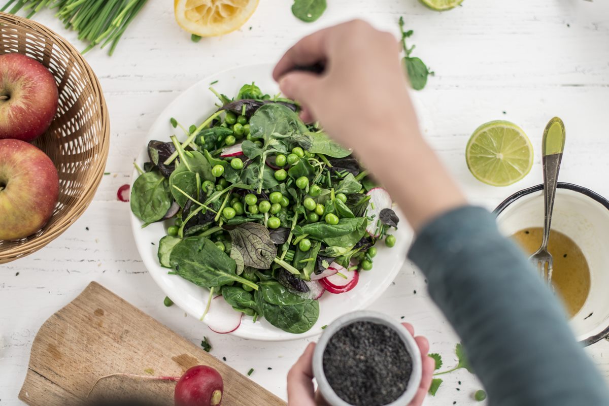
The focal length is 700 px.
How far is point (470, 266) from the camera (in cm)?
37.6
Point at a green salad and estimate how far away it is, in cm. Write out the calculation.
Location: (262, 209)
Edges: (148, 151), (371, 266)
Apparent size = sqrt((371 - 148)^2 + (266 - 151)^2) = 251 px
Physical size: about 22.3 cm
Distance from the camera = focal length * physical size / apparent size = 700 * 22.3 / 251 = 62.2 cm
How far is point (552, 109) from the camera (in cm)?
71.4
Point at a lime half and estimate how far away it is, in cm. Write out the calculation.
Location: (499, 153)
Edges: (466, 149), (532, 157)
Apparent size = sqrt((532 - 466)^2 + (157 - 149)^2) = 66 px
Physical size: about 6.3 cm
Distance from the camera = focal length * physical size / apparent size = 700 * 6.3 / 66 = 66.8 cm
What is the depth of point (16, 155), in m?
0.582
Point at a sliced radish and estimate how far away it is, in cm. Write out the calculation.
Location: (376, 208)
Edges: (371, 235), (381, 188)
Apparent size = sqrt((381 - 371)^2 + (235 - 188)^2) = 48 px
Physical size: about 4.4 cm
Distance from the camera = focal length * physical size / apparent size = 700 * 4.4 / 48 = 64.2 cm
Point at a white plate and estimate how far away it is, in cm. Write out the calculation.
Location: (197, 295)
Edges: (162, 112), (333, 319)
Apparent size = sqrt((333 - 162)^2 + (319 - 112)^2) = 268 px
Physical size: about 24.2 cm
Distance from the camera = focal length * physical size / apparent size = 700 * 24.2 / 268 = 63.2 cm
